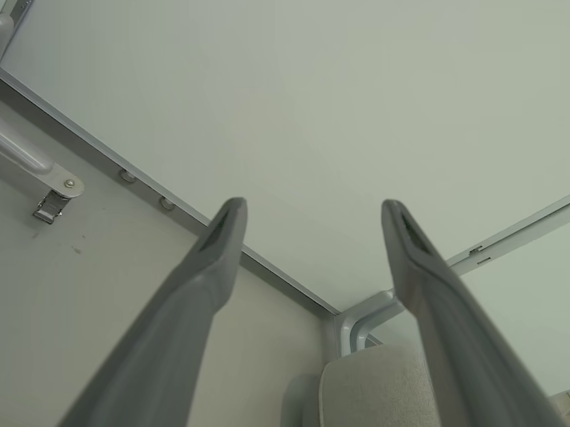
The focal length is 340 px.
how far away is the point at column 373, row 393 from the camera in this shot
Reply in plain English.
The range from the camera to the point at column 373, row 393 is 59.2 centimetres.
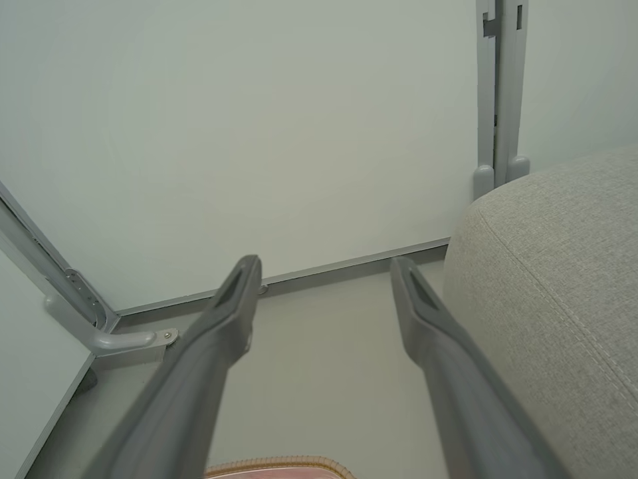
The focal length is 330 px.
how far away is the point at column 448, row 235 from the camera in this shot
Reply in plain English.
The range from the camera to the point at column 448, row 235 is 74.2 centimetres.
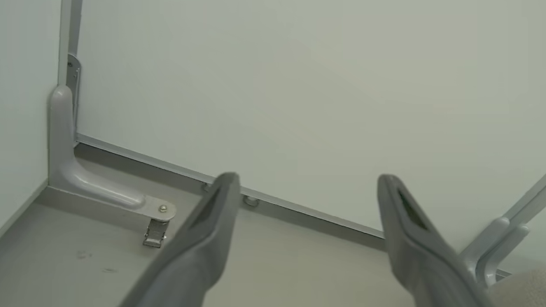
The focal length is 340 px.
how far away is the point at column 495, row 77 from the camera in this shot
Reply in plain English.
The range from the camera to the point at column 495, row 77 is 58.4 centimetres.
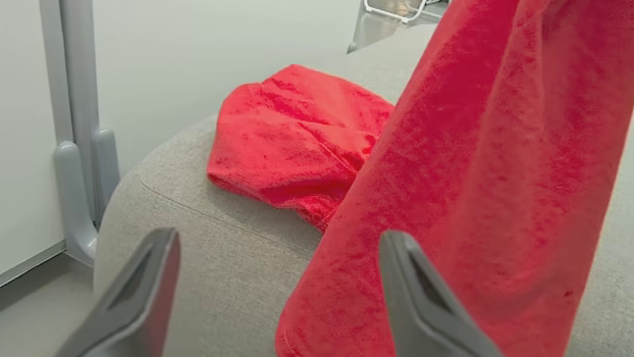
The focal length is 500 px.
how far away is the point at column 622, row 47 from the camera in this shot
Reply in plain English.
The range from the camera to the point at column 622, row 47 is 19.9 centimetres.
